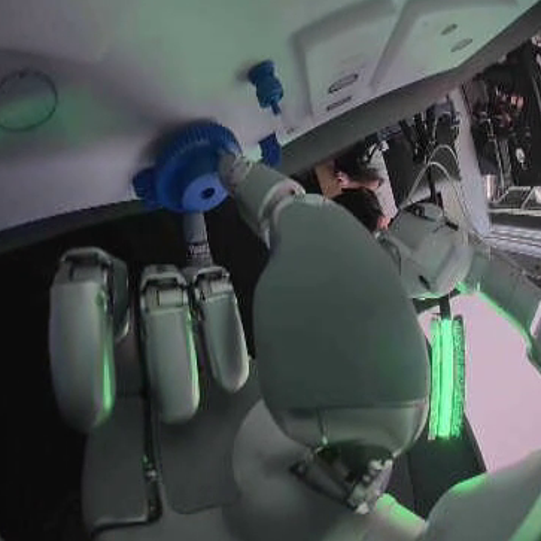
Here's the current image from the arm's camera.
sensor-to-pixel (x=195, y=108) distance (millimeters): 89
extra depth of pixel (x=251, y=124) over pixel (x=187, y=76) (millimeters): 79
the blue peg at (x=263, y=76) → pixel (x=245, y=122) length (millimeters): 56
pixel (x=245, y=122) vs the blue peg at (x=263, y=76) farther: pixel (x=245, y=122)
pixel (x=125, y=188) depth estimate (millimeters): 124
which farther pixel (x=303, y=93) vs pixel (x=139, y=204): pixel (x=139, y=204)
